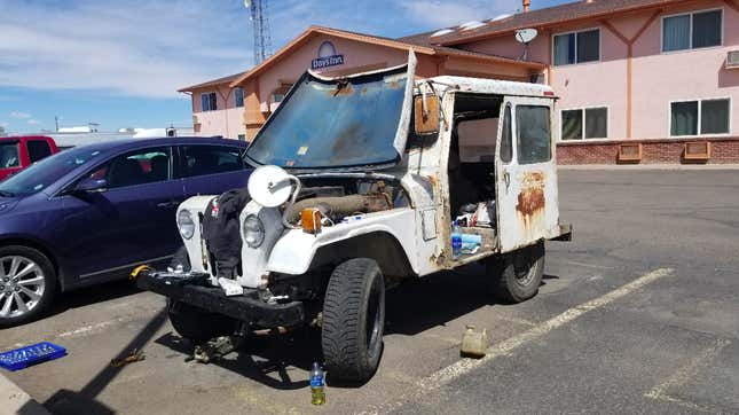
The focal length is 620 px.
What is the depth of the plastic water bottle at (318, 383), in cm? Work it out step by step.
Edges: (316, 361), (318, 405)
Physical size: about 26.6 cm
Size in the image = sqrt((318 - 316)^2 + (405 - 361)^2) = 44 px
Depth = focal length * physical size / size in the image = 620 * 26.6 / 44 = 374.8 cm
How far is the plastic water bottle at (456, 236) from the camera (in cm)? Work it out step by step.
Edges: (456, 221), (457, 256)
Physical size: about 29.4 cm
Size in the image = sqrt((457 - 456)^2 + (256 - 221)^2) = 35 px
Depth = focal length * physical size / size in the image = 620 * 29.4 / 35 = 520.8 cm
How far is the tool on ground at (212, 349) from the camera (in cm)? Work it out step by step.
Edges: (192, 357), (238, 340)
Physical size: about 36.6 cm
Size in the image = sqrt((238 - 192)^2 + (357 - 340)^2) = 49 px
Depth = focal length * physical size / size in the image = 620 * 36.6 / 49 = 463.1 cm
